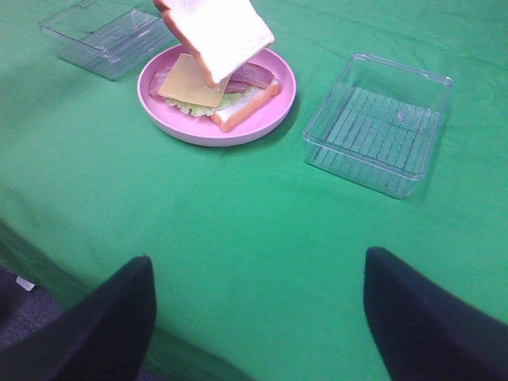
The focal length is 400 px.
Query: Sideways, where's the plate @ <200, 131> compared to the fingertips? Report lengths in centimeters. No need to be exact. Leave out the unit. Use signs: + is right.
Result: -6
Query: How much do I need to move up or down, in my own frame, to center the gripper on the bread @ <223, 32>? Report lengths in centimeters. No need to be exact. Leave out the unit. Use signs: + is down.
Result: -6
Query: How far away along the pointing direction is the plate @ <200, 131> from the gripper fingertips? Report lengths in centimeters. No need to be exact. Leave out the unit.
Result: 37
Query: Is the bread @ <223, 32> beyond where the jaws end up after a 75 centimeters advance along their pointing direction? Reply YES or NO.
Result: NO
